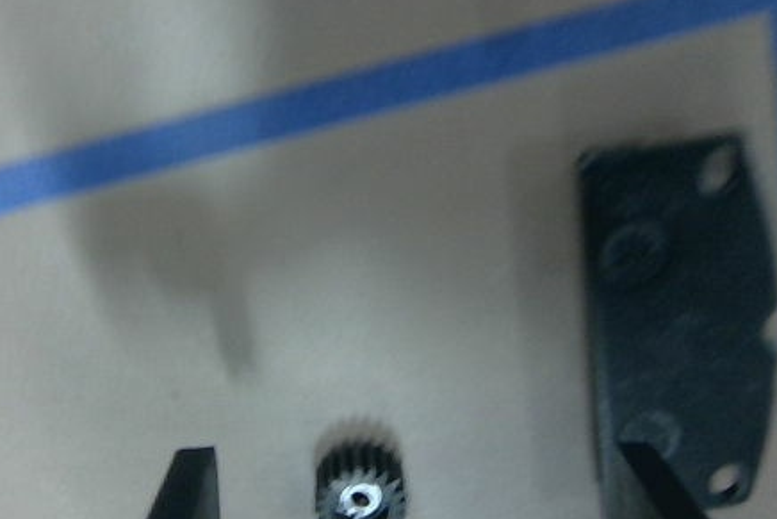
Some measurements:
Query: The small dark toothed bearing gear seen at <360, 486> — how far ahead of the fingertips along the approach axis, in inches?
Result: 2.1
